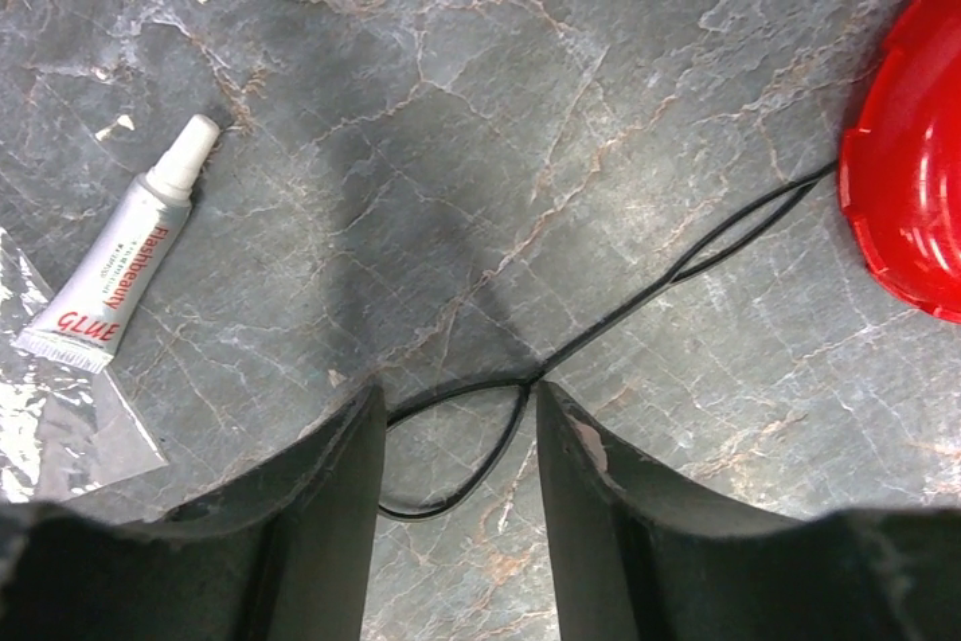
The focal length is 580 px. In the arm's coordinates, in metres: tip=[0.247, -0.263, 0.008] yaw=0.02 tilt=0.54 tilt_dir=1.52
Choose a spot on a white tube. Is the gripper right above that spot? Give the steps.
White tube: pixel (74, 332)
Going straight down, the gripper lands at: (458, 391)
Error right in the picture ~ -0.089 m
Error up in the picture ~ 0.022 m
Picture right, in the arm's axes = (cos(yaw), sin(yaw)) = (cos(0.02), sin(0.02)) = (1.000, 0.020)
Picture up, in the arm's axes = (-sin(yaw), cos(yaw)) = (-0.020, 1.000)
Move = error right * picture right + error up * picture up = -0.089 * (1.000, 0.020) + 0.022 * (-0.020, 1.000) = (-0.089, 0.020) m
Target = tip + move = (0.247, -0.263) + (-0.089, 0.020) = (0.158, -0.243) m
Length of the move = sqrt((-0.089)**2 + 0.020**2) = 0.091 m
Lined up (within 0.02 m)? 0.091 >= 0.02, so no
